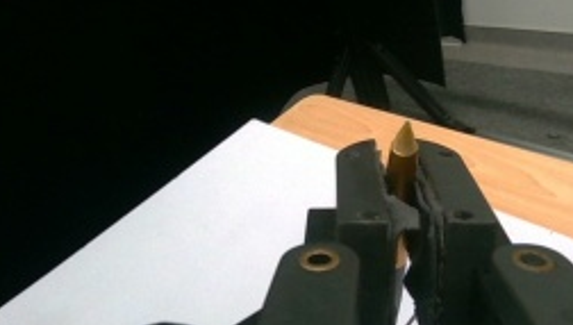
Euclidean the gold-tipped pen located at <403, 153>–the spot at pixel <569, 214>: 366 mm
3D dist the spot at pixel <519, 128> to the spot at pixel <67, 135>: 1226 mm
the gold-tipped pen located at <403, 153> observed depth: 97 mm
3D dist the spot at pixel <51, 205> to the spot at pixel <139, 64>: 339 mm
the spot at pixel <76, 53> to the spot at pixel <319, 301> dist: 1055 mm
